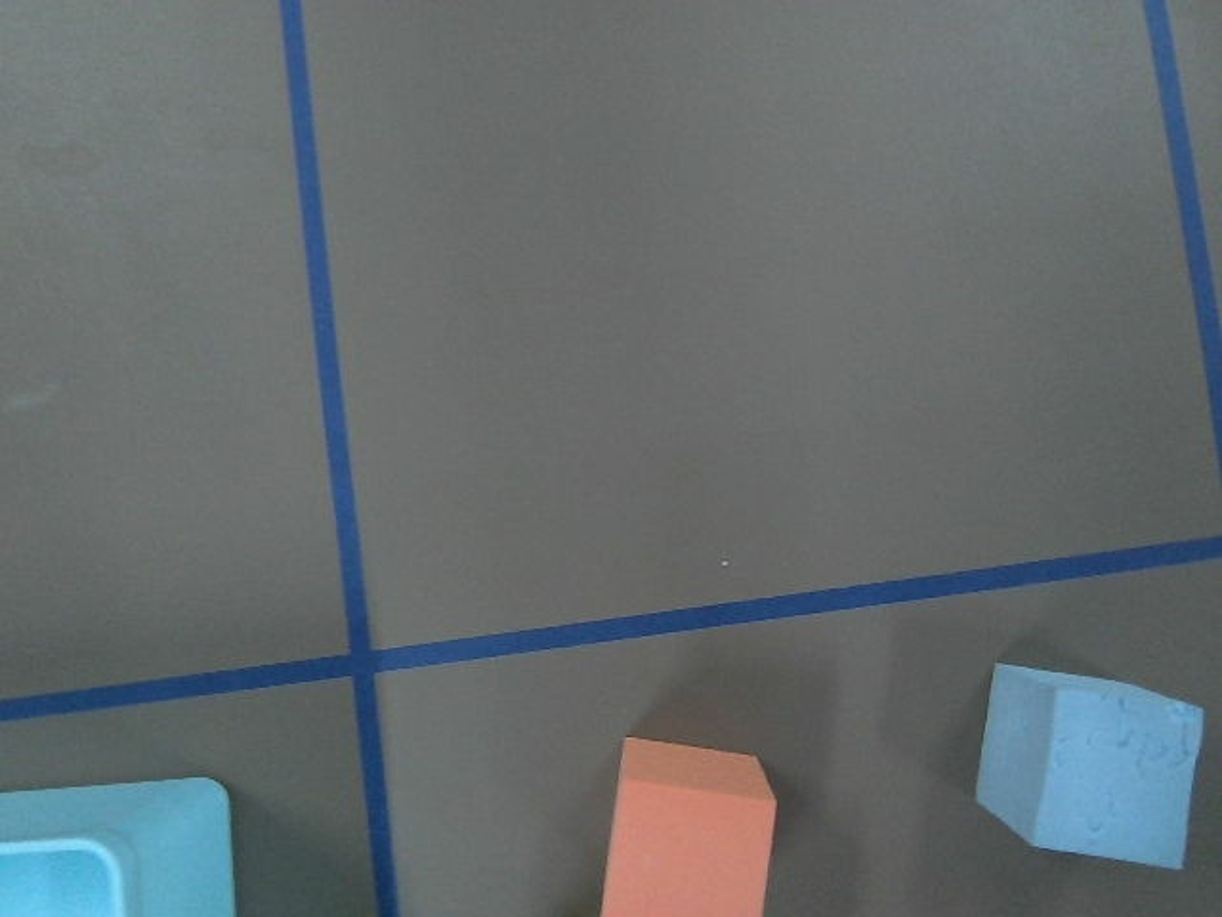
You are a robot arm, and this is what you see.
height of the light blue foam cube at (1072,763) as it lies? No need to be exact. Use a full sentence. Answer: As it sits, the light blue foam cube at (1072,763) is 6 cm tall.
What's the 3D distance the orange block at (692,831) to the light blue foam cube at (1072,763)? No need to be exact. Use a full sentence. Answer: As the crow flies, the orange block at (692,831) to the light blue foam cube at (1072,763) is 15 cm.
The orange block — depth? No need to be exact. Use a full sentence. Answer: The orange block lies at roughly 34 cm from the camera.
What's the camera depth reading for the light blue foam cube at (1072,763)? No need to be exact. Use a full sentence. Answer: The light blue foam cube at (1072,763) is at a depth of 34 cm.
